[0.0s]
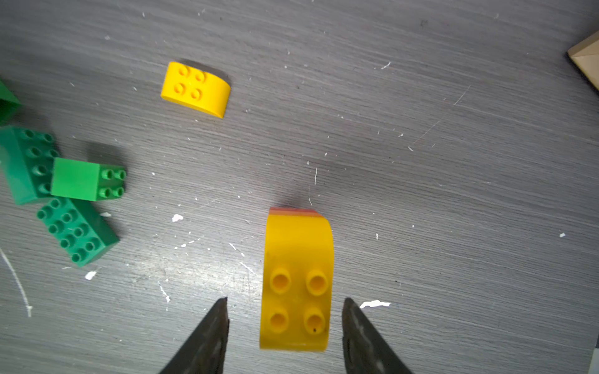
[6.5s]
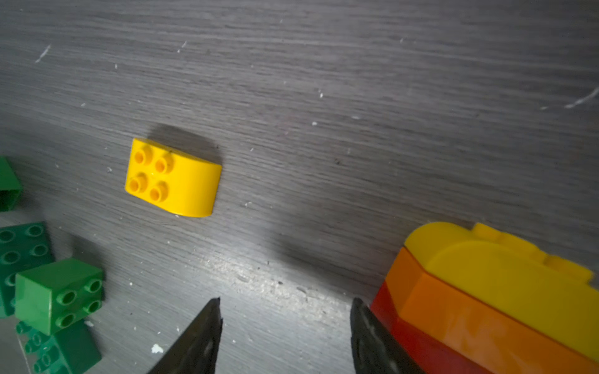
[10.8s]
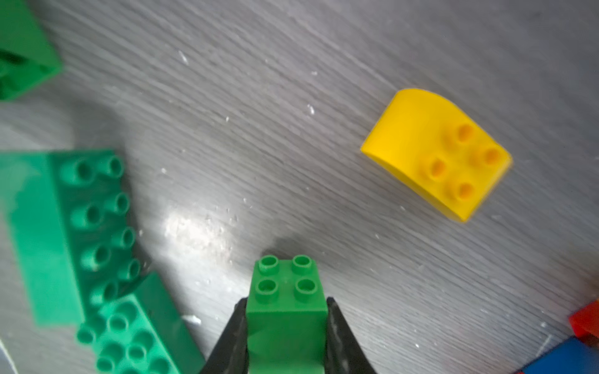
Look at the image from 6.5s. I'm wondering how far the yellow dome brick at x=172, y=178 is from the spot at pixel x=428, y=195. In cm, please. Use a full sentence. The distance of the spot at pixel x=428, y=195 from the yellow dome brick at x=172, y=178 is about 13.6 cm.
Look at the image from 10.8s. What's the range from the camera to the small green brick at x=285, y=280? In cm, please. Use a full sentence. From the lens, the small green brick at x=285, y=280 is about 9.3 cm away.
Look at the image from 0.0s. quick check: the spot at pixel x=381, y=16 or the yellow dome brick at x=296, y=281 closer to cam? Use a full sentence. Between the spot at pixel x=381, y=16 and the yellow dome brick at x=296, y=281, the one closer to the camera is the yellow dome brick at x=296, y=281.
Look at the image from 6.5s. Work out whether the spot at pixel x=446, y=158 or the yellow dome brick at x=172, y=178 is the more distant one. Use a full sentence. Of the spot at pixel x=446, y=158 and the yellow dome brick at x=172, y=178, the more remote from the camera is the yellow dome brick at x=172, y=178.
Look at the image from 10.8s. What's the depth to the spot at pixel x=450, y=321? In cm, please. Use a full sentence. The spot at pixel x=450, y=321 sits 12.5 cm from the camera.
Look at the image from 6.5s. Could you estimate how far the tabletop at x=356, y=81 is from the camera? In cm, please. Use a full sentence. Measured from the camera, the tabletop at x=356, y=81 is 10.8 cm away.
